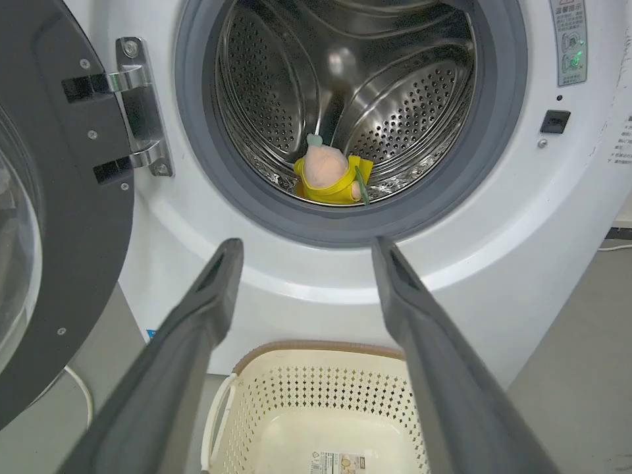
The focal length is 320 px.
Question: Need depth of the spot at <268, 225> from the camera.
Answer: Roughly 0.403 m from the viewpoint.

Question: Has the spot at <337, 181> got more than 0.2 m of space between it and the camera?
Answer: Yes

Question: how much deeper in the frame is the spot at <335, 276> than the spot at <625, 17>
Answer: Roughly 0.202 m farther from the camera.

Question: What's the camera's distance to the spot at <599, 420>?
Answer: 0.536 m.

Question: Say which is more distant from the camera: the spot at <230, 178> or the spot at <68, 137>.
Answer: The spot at <230, 178>.

